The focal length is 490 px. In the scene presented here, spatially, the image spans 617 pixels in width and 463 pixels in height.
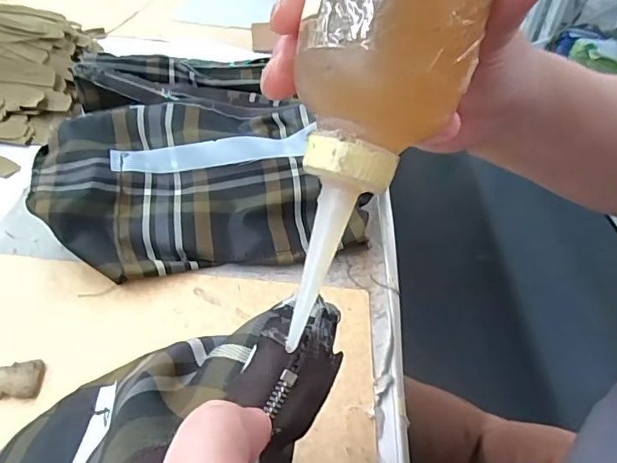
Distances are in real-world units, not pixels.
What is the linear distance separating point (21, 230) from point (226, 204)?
0.633 feet

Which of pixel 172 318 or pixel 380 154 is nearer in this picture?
pixel 380 154

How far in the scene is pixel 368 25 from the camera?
140 millimetres

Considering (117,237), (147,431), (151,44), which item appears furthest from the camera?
(151,44)

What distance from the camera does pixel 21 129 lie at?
0.55m

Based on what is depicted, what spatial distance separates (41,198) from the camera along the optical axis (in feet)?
1.32

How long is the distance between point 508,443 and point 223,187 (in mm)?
354

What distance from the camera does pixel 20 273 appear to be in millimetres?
401

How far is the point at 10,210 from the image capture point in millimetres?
466

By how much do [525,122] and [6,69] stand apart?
59.8 centimetres

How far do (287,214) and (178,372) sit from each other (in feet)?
0.86

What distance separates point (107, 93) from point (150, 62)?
60 millimetres

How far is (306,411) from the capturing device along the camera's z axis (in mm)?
170

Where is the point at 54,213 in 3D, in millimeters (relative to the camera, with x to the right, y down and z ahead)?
(-213, -15, 397)

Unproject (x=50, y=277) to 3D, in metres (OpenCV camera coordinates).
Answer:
(-0.218, 0.039, 0.400)

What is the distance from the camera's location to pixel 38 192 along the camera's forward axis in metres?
0.40

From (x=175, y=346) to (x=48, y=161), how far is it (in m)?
0.32

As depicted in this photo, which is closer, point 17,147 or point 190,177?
point 190,177

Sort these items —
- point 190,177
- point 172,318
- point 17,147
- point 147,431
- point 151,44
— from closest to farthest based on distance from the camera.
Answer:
1. point 147,431
2. point 172,318
3. point 190,177
4. point 17,147
5. point 151,44

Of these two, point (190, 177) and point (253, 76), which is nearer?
point (190, 177)

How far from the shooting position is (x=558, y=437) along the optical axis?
18.32 inches

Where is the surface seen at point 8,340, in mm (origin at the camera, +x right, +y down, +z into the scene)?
(-223, 81, 350)

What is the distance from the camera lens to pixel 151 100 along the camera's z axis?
1.723 feet
